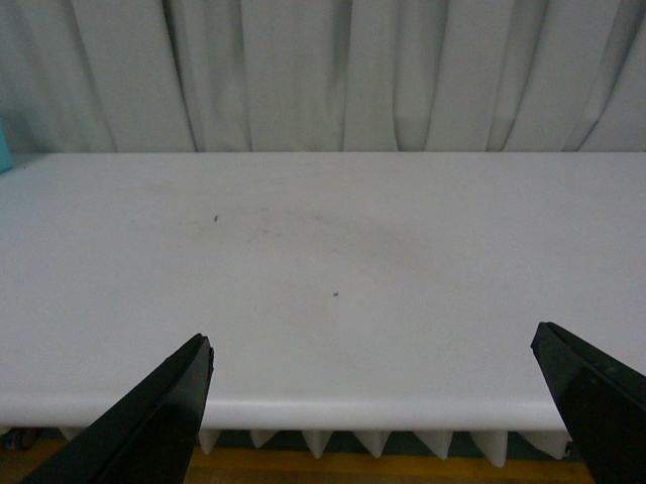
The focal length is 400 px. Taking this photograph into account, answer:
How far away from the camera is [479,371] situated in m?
0.303

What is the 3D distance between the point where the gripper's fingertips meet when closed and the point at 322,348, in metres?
0.233

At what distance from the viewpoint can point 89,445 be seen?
0.212ft

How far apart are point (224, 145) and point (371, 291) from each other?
0.395 m

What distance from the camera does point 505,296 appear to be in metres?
0.379

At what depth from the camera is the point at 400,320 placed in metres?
0.353

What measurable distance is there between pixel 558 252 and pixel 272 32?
1.508 feet

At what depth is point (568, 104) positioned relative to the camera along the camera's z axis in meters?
0.599

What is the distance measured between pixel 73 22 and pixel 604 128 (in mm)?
804

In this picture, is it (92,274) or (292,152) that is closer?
(92,274)

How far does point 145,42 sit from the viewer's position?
22.07 inches

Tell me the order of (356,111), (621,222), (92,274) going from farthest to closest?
(356,111)
(621,222)
(92,274)

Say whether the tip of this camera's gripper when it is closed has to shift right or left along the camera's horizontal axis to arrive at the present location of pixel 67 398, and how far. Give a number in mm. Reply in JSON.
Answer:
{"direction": "left", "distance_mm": 194}

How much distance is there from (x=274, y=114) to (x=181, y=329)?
38.9cm

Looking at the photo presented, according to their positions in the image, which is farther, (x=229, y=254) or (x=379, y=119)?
(x=379, y=119)

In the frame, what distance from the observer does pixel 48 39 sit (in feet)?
1.850

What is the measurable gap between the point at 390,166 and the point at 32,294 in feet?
1.609

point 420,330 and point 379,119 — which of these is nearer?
point 420,330

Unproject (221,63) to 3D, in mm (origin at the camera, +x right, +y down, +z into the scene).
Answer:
(-148, -267, 579)

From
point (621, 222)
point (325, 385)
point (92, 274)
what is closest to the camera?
point (325, 385)

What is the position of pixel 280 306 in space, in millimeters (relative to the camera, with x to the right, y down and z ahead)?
(-40, 55, 371)

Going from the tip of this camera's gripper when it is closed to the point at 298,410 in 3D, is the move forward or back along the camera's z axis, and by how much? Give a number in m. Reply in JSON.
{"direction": "forward", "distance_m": 0.185}

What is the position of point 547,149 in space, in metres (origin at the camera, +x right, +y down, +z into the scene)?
(0.369, -0.160, 0.656)

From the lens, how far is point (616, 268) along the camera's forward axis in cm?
41.7

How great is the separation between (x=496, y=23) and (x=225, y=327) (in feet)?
1.714

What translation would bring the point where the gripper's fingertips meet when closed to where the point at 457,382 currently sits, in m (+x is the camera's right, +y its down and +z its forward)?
(0.091, 0.077, 0.193)

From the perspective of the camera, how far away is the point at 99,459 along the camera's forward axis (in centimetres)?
6.2
